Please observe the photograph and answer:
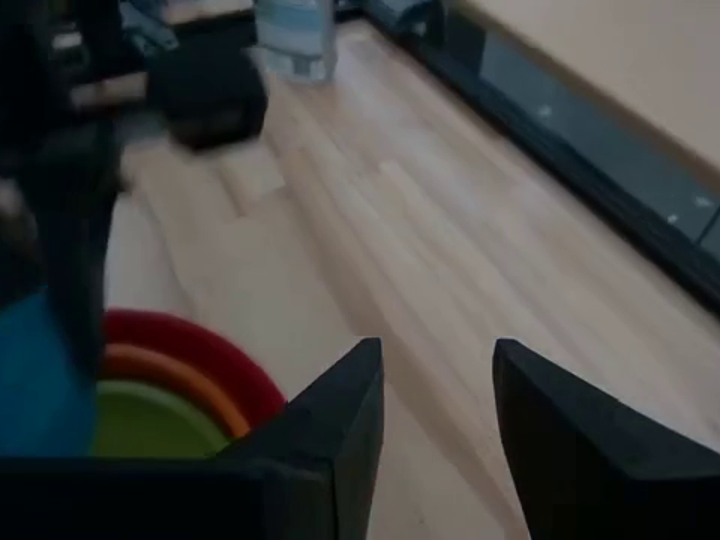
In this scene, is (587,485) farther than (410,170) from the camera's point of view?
No

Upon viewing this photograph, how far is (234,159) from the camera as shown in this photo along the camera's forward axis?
1.811 ft

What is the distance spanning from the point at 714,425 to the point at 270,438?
0.40 metres

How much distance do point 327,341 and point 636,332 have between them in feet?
0.84

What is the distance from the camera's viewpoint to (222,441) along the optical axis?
0.853 ft

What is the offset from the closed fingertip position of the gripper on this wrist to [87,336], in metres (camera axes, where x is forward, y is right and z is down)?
(0.079, -0.119, 0.006)

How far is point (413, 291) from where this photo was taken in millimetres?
426

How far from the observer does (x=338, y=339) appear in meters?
0.40

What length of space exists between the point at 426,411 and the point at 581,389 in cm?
29.2

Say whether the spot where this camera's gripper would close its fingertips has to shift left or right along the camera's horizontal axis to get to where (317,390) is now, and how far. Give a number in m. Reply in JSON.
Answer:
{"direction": "left", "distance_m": 0.023}

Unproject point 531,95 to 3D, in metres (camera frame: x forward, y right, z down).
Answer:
(0.642, 0.232, -0.236)

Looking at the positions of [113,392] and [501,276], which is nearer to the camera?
[113,392]

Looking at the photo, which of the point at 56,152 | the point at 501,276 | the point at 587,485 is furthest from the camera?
the point at 501,276

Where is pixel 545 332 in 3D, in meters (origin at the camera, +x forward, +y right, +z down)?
(0.393, 0.154, 0.052)

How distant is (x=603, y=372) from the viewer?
14.44 inches

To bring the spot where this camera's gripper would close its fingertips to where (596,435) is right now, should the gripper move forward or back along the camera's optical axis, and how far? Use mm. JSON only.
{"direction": "back", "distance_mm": 47}

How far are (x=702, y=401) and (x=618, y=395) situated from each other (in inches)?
2.47

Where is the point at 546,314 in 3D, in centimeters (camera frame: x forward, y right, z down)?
(40.5, 16.0, 3.8)

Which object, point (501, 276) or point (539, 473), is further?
point (501, 276)

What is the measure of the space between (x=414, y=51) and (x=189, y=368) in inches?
22.87

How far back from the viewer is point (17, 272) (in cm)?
18.0

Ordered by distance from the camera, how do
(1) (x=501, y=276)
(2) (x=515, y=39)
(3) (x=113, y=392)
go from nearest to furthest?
1. (3) (x=113, y=392)
2. (1) (x=501, y=276)
3. (2) (x=515, y=39)

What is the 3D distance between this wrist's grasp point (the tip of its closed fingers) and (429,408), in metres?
0.26

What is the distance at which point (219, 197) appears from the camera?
512mm

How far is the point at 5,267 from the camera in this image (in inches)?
7.02

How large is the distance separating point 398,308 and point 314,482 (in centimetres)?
36.7

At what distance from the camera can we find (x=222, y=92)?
0.18 meters
